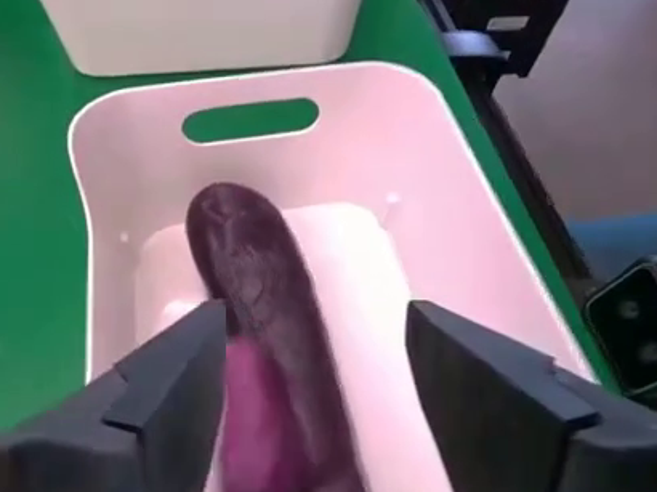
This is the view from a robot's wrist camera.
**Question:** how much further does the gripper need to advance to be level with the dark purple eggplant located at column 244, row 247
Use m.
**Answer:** 0.093

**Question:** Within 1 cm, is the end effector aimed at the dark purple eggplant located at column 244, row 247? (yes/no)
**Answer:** No

